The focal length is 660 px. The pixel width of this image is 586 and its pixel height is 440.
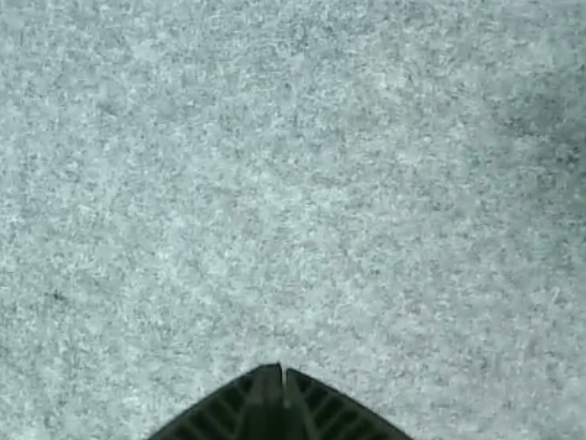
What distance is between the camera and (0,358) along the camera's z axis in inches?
11.67

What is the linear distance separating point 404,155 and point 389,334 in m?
0.066

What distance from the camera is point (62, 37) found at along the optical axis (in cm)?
27.4

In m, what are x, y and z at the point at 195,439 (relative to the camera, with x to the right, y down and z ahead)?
(-0.016, 0.036, 0.106)

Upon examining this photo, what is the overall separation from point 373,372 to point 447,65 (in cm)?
11.4

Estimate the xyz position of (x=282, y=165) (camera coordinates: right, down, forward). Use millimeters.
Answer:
(-4, -20, 250)

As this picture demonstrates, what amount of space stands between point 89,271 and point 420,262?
0.453ft

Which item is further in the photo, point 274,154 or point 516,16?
point 274,154

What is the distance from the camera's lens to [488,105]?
226 mm

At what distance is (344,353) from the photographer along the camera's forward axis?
0.248 metres

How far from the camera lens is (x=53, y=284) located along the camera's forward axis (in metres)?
0.285

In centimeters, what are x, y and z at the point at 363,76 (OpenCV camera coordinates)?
(2.5, -5.1, 23.8)

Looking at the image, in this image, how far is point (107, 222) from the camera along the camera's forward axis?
0.902 ft

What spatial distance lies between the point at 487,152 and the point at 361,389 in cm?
9.9

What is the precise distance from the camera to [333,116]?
0.242 m

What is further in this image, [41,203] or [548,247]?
[41,203]

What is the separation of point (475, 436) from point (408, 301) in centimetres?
5.5

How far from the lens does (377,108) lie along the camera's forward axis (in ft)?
0.778

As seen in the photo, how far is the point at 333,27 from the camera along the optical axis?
240 millimetres

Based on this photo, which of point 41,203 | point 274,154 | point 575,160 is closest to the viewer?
point 575,160

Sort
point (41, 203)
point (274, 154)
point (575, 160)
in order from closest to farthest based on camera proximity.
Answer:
point (575, 160)
point (274, 154)
point (41, 203)

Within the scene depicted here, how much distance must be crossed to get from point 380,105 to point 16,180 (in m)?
0.157
